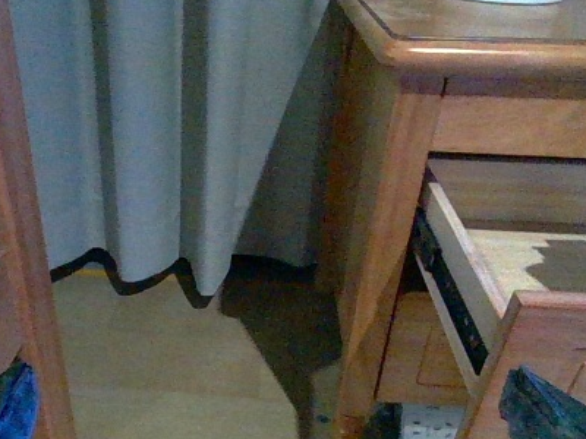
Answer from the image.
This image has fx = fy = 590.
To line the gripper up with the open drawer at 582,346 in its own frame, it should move 19.0cm right and 12.5cm down.
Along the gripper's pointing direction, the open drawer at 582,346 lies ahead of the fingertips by 17.2cm.
